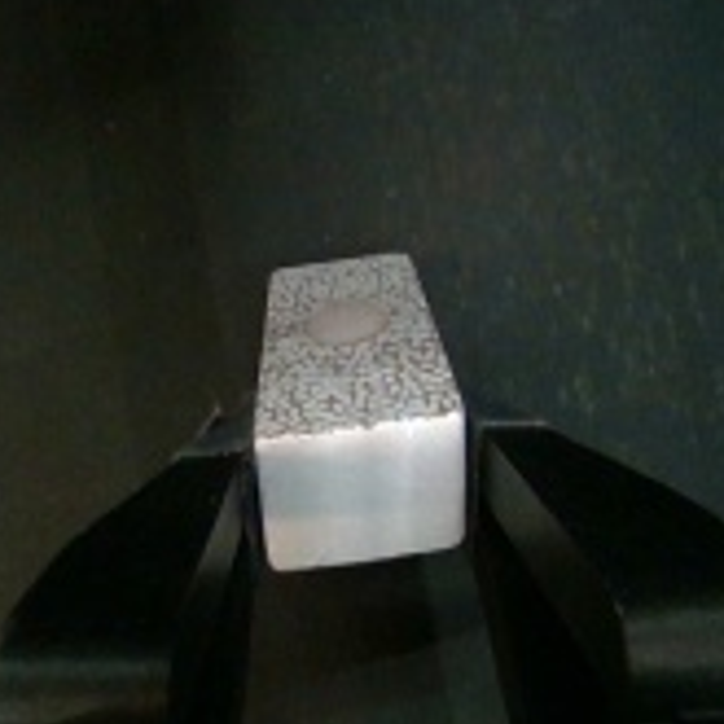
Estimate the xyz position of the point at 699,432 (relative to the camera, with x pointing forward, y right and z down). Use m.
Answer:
(0.192, 0.091, 0.014)

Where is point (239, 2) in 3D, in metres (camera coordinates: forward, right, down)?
(0.210, -0.038, -0.084)

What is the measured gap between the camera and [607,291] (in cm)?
19.7

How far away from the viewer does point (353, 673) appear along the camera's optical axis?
0.624 ft

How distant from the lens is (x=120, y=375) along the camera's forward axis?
7.81 inches

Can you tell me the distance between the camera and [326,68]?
20.7 centimetres

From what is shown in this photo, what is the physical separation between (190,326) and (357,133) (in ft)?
0.214

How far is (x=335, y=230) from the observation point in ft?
0.659

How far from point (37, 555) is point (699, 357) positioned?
7.52 inches

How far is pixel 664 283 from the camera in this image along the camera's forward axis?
19.7 centimetres

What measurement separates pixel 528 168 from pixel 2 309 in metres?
0.160

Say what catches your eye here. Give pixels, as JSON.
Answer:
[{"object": "small white speckled packet", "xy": [357, 414]}]

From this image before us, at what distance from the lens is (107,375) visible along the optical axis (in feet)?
0.651

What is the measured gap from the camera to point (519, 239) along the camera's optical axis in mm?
199

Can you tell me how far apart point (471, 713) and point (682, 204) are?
0.399 feet
